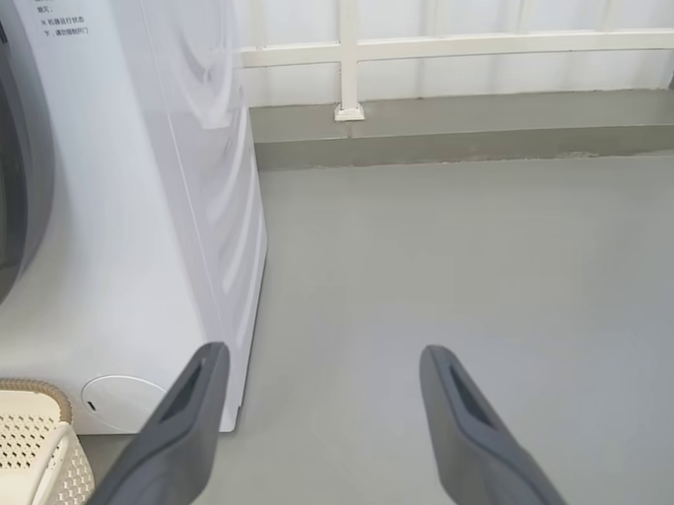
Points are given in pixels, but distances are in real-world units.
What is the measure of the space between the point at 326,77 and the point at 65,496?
0.917 metres

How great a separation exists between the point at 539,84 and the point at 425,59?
280mm

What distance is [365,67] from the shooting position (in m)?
1.101

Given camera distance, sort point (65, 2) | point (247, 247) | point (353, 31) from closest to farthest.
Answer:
point (65, 2) → point (247, 247) → point (353, 31)

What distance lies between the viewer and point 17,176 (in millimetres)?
304

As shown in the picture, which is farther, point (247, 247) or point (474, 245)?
point (474, 245)

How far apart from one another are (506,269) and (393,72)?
575mm

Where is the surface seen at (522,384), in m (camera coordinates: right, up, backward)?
(0.221, -0.157, -0.580)

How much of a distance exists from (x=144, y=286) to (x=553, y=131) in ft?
2.995

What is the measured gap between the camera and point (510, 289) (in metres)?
0.722

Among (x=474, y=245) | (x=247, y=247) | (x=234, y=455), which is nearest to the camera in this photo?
(x=234, y=455)

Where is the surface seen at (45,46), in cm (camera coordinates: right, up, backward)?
(-18.1, 12.9, -29.3)

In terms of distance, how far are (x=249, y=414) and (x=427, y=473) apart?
0.210 metres

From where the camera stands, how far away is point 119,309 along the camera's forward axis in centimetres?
41.5

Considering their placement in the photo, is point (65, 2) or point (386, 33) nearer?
point (65, 2)

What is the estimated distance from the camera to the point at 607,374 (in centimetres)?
58.6

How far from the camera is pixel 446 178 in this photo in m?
1.018

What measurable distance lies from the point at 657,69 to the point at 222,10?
106.7 cm

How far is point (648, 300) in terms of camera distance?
687mm

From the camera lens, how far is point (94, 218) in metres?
0.360

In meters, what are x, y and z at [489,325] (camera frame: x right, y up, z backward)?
(0.207, -0.099, -0.665)

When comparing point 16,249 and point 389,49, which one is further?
point 389,49

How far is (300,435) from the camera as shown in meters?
0.535
